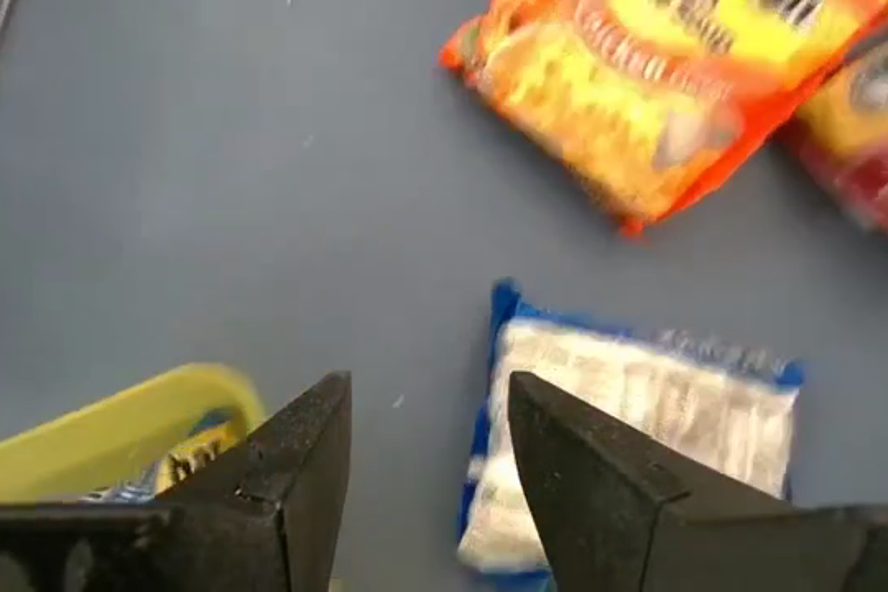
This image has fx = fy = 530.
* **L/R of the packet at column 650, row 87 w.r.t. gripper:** right
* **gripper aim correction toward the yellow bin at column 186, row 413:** 9cm to the left / 6cm down
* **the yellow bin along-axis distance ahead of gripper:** 9cm
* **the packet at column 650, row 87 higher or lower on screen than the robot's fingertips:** higher
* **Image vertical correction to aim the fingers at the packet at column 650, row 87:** up
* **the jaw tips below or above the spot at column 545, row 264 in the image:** below
